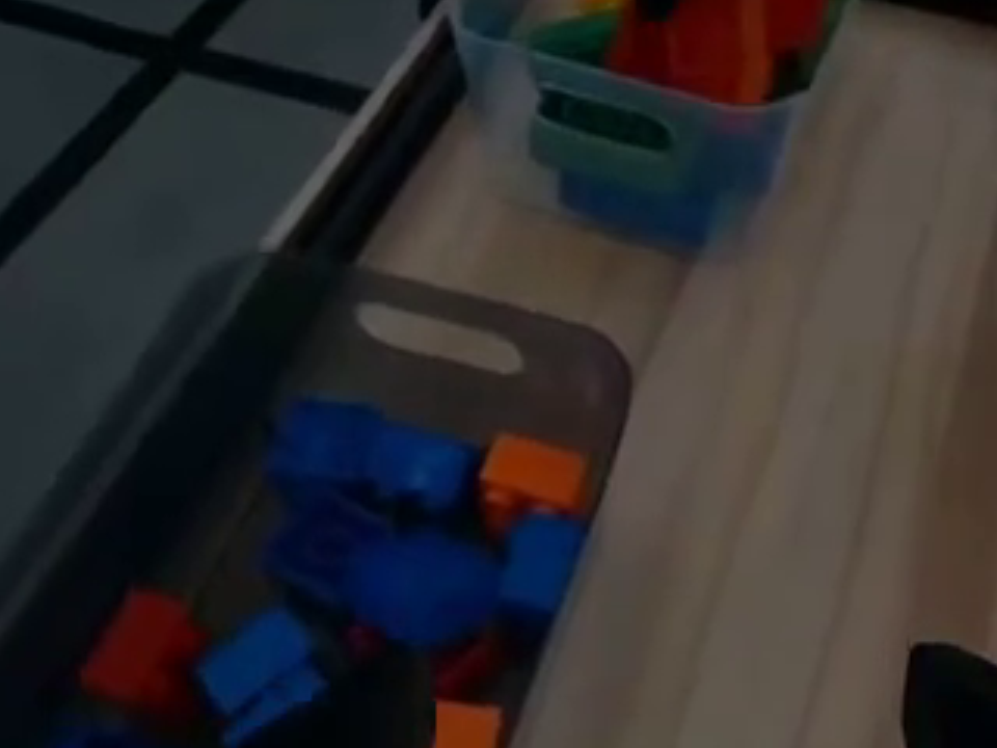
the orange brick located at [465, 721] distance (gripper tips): 18.1 cm
